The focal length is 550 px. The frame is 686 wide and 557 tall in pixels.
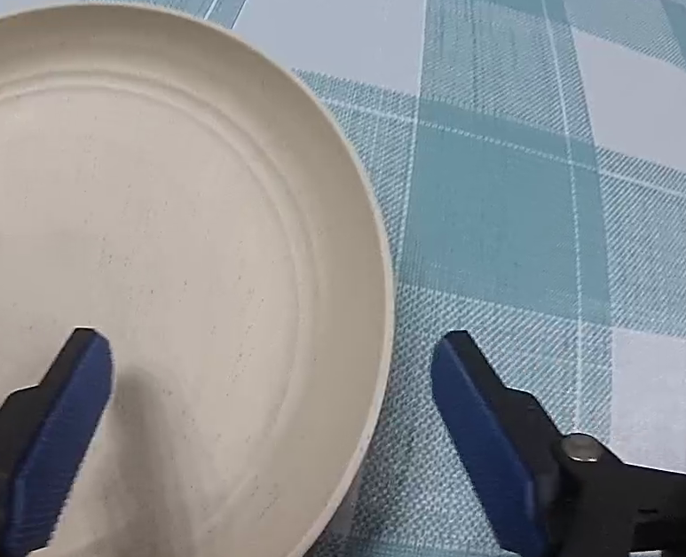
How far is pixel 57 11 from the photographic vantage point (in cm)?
15.0

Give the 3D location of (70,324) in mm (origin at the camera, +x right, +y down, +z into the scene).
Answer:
(-74, 14, 136)

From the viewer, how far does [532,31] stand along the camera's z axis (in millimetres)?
221

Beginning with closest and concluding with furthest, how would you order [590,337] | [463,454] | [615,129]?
[463,454]
[590,337]
[615,129]

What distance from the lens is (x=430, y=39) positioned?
20.8cm

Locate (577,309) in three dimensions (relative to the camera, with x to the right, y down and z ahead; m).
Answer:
(0.075, 0.012, 0.164)

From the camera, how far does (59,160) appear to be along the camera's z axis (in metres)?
0.153

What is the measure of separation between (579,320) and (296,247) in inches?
3.63

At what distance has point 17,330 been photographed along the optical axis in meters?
0.133

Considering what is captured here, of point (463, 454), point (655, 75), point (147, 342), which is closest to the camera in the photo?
point (463, 454)

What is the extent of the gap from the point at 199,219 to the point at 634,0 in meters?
0.276

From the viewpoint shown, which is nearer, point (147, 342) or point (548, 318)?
point (147, 342)

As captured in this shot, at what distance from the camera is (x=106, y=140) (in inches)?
6.16

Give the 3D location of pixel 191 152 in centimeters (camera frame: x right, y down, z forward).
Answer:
(-4.6, -3.8, 15.7)

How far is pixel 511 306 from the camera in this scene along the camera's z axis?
16.1cm

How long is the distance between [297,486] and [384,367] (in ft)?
0.106

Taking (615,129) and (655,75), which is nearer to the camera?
(615,129)

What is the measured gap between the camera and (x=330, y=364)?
0.127 meters

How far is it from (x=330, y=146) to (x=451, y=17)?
0.395ft

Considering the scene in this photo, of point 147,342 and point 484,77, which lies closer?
point 147,342

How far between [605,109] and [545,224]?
0.247ft

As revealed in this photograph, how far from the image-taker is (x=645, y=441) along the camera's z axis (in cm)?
14.8

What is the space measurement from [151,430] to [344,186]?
0.079 metres
